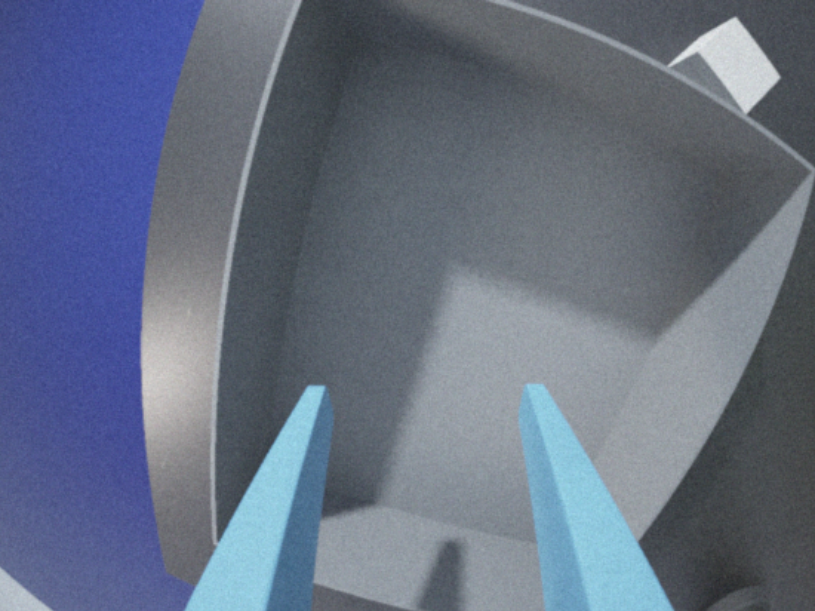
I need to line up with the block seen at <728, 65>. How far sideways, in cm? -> right: 13.6
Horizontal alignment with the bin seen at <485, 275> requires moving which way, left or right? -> right
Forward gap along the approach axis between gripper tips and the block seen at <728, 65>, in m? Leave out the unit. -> 0.080
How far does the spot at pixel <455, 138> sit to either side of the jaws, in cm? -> right: 1.5
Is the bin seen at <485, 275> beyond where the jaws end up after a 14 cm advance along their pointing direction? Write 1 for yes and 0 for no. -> 0
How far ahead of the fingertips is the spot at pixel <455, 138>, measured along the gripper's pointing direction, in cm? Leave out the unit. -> 10.6
